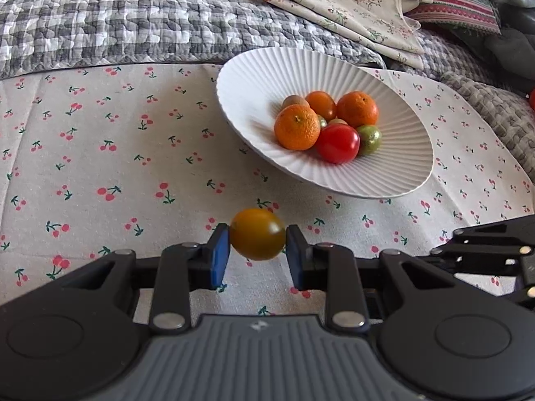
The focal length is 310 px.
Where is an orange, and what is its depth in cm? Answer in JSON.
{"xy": [297, 127], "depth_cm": 23.0}
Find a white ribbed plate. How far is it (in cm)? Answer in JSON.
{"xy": [254, 82], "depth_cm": 29.2}
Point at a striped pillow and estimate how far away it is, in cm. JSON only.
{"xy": [459, 5], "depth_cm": 52.8}
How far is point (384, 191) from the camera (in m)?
0.21
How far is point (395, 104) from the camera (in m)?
0.31
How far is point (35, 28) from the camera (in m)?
0.26
